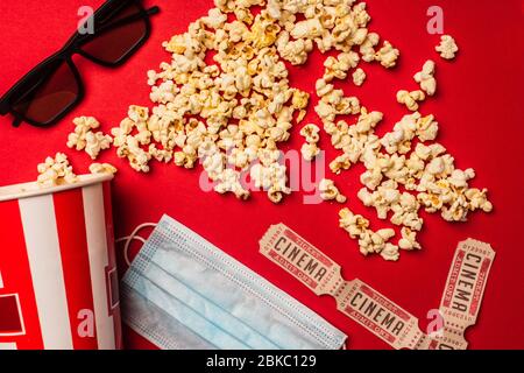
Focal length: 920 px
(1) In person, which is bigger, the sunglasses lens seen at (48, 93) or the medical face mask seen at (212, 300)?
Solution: medical face mask
